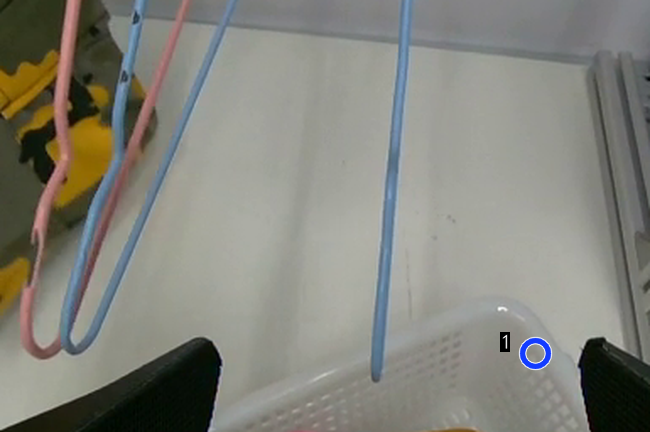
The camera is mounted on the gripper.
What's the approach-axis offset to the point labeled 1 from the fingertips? about 17 cm
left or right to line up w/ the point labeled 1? right
